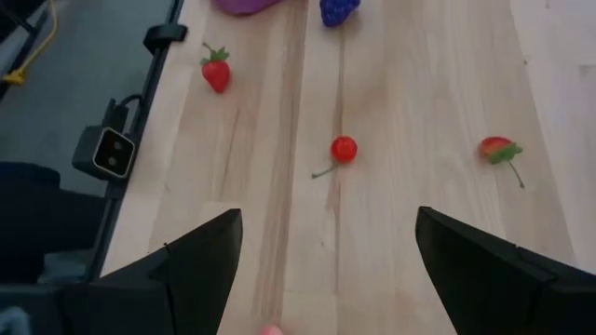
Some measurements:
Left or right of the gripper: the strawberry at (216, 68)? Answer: That's left.
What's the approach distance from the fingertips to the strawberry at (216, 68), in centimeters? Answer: Still 26.4 centimeters.
